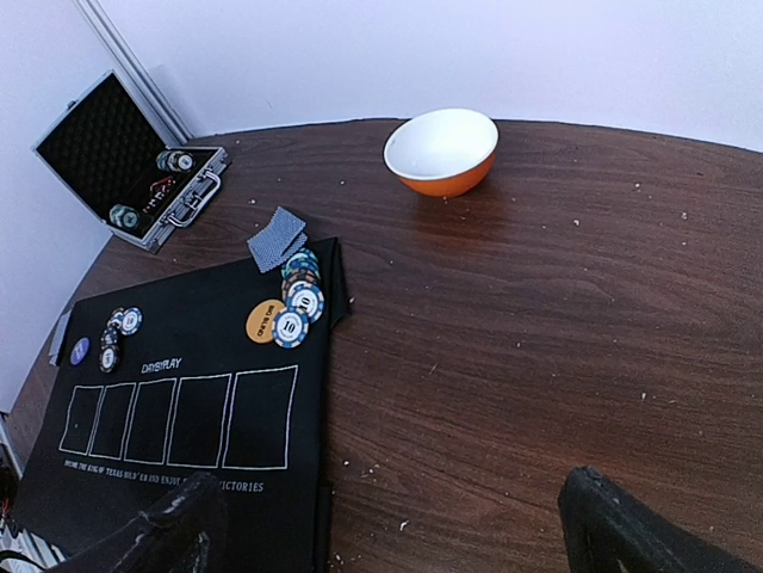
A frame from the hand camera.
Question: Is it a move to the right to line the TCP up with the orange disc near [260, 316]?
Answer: no

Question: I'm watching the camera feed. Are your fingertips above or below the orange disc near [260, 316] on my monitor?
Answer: The fingertips appear below the orange disc near [260, 316] in the image.

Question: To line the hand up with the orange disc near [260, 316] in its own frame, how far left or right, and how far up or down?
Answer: Move the gripper 0.130m to the left and 0.101m down.

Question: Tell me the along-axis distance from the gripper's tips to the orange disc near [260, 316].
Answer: That'd be 0.289m.

